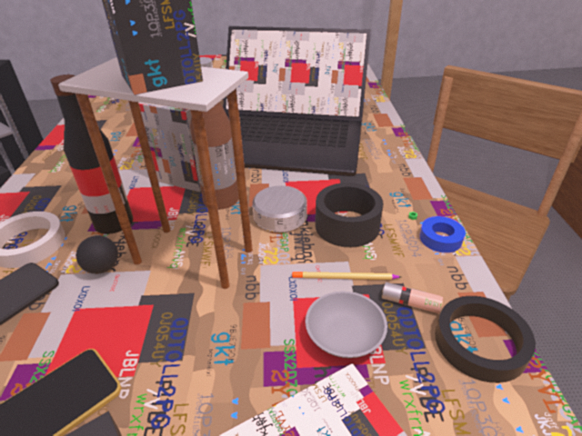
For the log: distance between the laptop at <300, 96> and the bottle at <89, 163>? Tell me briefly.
That's roughly 19.9 inches.
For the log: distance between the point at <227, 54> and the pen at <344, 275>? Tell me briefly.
That's roughly 25.0 inches.
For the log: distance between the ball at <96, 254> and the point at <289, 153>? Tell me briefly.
That's roughly 15.9 inches.
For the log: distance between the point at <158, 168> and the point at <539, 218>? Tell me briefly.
That's roughly 45.9 inches.
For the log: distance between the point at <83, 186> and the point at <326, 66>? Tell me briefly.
That's roughly 22.5 inches.
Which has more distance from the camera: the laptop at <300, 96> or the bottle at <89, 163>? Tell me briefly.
The more distant is the laptop.
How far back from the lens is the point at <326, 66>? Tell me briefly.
Roughly 36.3 inches.
